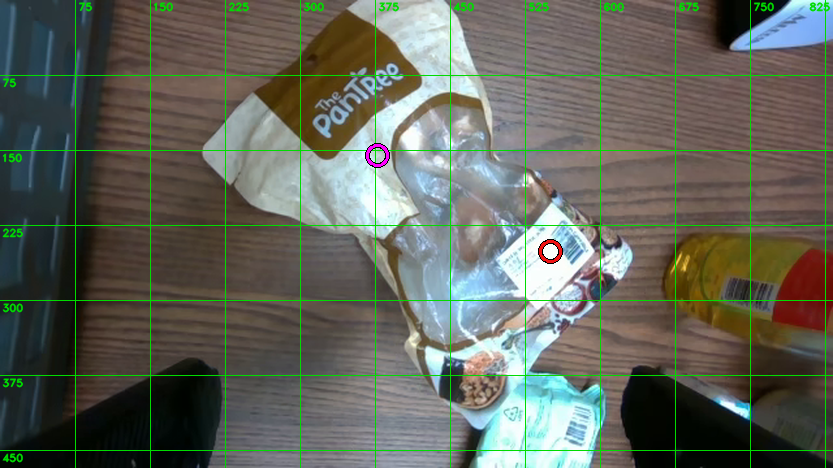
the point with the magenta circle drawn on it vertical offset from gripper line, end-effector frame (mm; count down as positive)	-16
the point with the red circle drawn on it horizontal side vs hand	right
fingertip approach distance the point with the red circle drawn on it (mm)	136
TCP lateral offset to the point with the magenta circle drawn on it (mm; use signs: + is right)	-19
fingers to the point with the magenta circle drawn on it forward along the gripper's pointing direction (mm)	131
